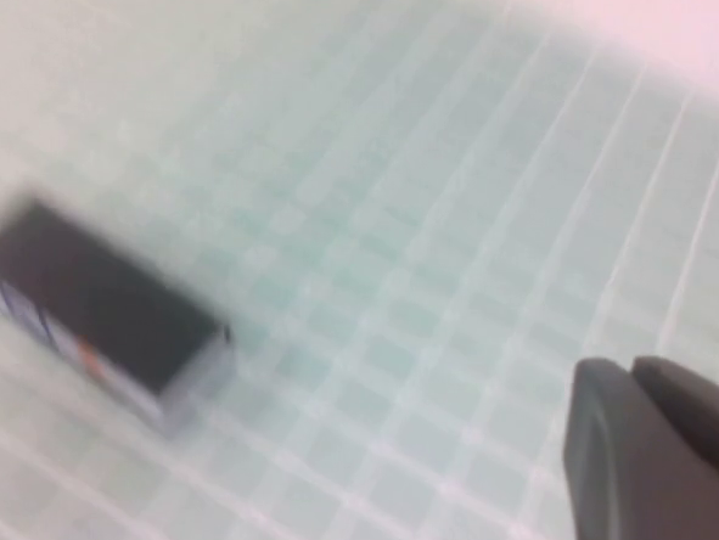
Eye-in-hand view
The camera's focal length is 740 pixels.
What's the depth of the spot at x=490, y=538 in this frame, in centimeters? 47 centimeters, roughly.
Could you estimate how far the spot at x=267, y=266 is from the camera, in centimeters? Estimated at 57 centimeters.
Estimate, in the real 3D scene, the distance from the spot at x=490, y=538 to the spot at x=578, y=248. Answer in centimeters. approx 26 centimeters
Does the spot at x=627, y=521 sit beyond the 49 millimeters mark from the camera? yes
